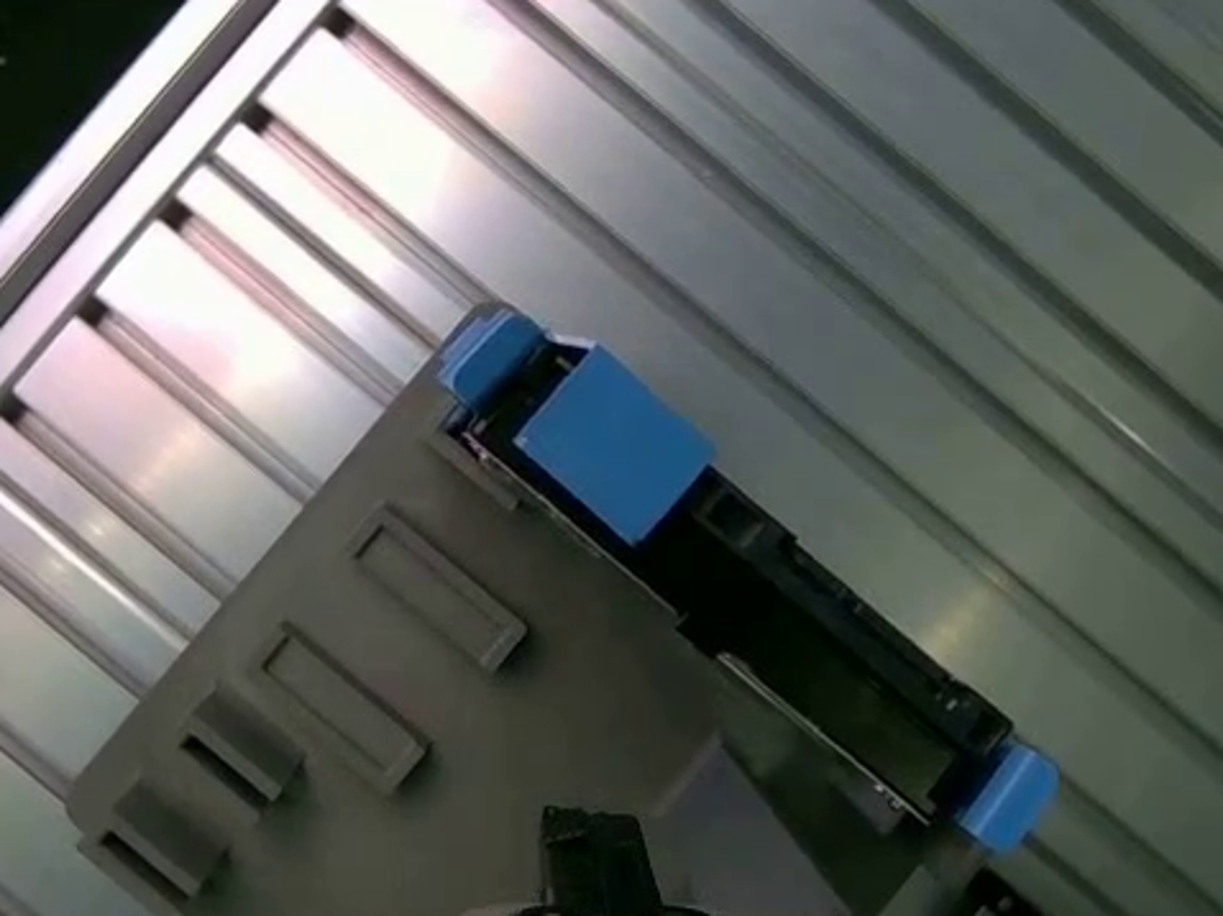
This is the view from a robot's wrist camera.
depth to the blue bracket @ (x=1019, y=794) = 6 inches.
